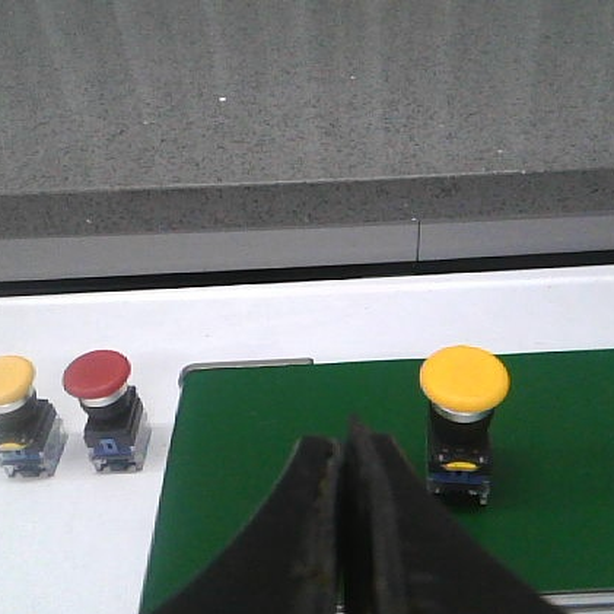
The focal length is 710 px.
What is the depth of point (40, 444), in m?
0.438
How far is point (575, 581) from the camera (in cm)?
31.7
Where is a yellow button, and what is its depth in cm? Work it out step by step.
Location: (463, 378)
Edge pixels: (420, 379), (509, 379)
Size in the image = 509 − 420 = 89 px
Real size ≈ 3.9 cm
Distance from the camera = focal length × real size ÷ size in the image = 710 × 3.9 ÷ 89 = 31.1 cm
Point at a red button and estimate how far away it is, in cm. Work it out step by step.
Location: (96, 372)
Edge pixels: (64, 374), (129, 374)
Size in the image = 129 − 64 = 65 px
Real size ≈ 3.7 cm
Distance from the camera = focal length × real size ÷ size in the image = 710 × 3.7 ÷ 65 = 40.4 cm
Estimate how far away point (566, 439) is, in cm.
37.7
